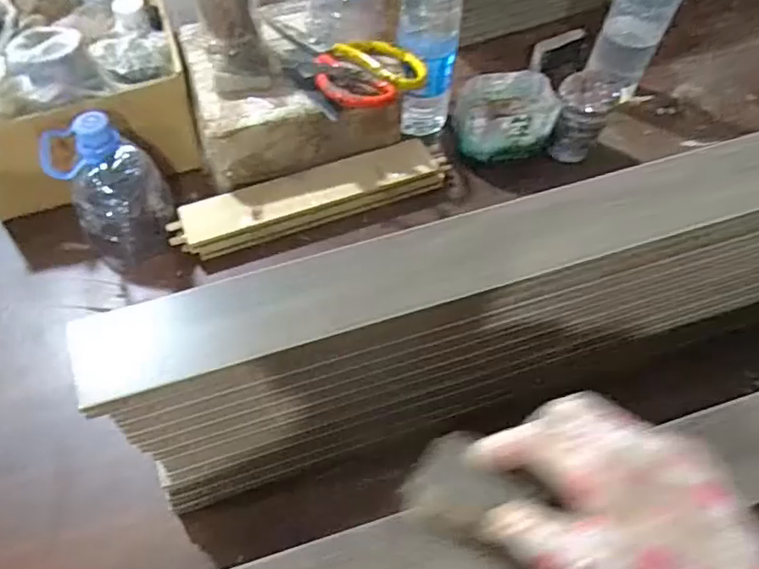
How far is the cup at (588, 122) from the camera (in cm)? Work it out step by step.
Endpoints: (600, 73), (553, 158)
True size ≈ 11.1 cm
Size in the image = √((600 - 553)² + (158 - 73)²) = 97 px
Focal length ≈ 580 px
Depth = focal length · true size / size in the image = 580 · 11.1 / 97 = 66.4 cm
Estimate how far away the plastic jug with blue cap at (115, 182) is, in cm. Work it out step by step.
Endpoints: (76, 116), (166, 253)
True size ≈ 16.8 cm
Size in the image = √((166 - 76)² + (253 - 116)²) = 164 px
Depth = focal length · true size / size in the image = 580 · 16.8 / 164 = 59.4 cm
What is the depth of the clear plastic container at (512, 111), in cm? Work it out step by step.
Endpoints: (451, 114), (558, 114)
True size ≈ 12.4 cm
Size in the image = 558 - 451 = 107 px
Depth = focal length · true size / size in the image = 580 · 12.4 / 107 = 67.2 cm
